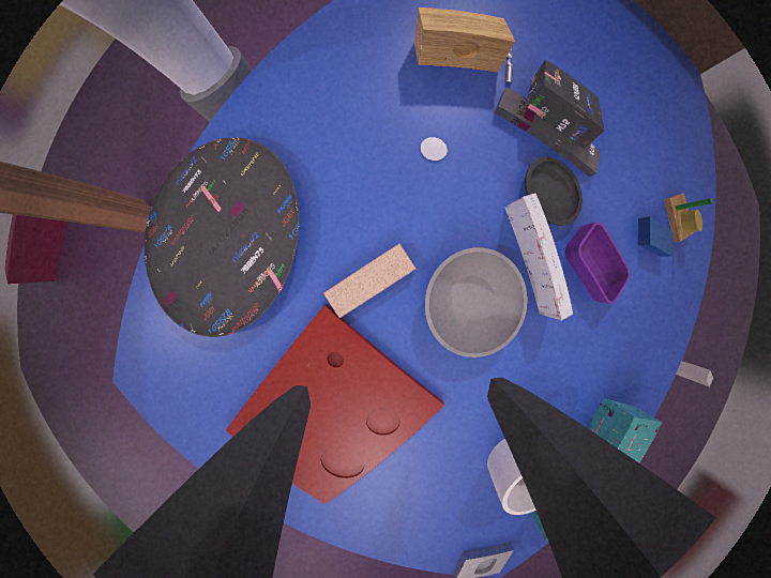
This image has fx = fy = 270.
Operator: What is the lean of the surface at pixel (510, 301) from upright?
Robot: 47 degrees
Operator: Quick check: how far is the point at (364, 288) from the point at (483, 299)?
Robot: 10.3 cm
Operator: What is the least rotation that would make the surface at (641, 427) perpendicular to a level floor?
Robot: 90 degrees
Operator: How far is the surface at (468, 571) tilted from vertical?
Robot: 90 degrees
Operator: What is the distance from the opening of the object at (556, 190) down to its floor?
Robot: 0.9 cm
